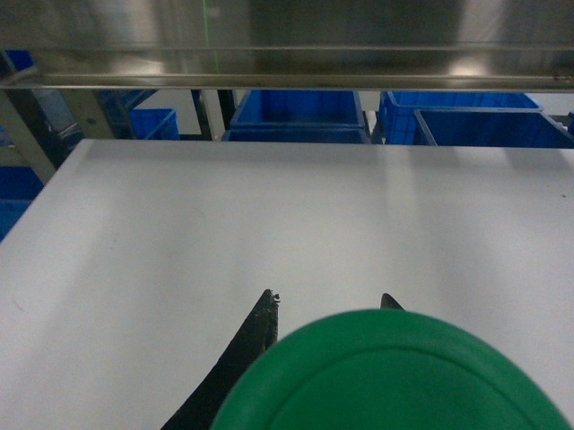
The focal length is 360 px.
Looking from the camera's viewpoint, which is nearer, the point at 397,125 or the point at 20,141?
the point at 20,141

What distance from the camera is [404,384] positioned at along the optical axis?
0.061 m

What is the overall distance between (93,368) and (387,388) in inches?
10.02

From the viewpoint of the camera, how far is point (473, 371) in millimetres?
62

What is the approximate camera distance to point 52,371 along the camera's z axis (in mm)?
249

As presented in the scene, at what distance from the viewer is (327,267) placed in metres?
0.296

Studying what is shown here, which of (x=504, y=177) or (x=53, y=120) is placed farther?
(x=53, y=120)

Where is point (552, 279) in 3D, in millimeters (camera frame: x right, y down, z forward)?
(208, 44, 285)

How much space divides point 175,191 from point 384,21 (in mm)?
242

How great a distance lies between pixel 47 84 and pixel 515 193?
18.60 inches

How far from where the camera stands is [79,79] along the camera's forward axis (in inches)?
13.83

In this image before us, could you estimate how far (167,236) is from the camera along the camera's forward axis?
32.3 centimetres

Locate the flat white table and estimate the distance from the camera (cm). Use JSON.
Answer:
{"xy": [270, 216], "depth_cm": 33.6}

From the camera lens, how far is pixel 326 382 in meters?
0.062

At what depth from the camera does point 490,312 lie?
26.7 centimetres

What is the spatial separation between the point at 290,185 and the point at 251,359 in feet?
0.957

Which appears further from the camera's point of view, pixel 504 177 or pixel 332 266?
pixel 504 177

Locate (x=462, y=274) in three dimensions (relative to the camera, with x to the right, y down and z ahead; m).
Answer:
(0.138, 0.041, 0.289)
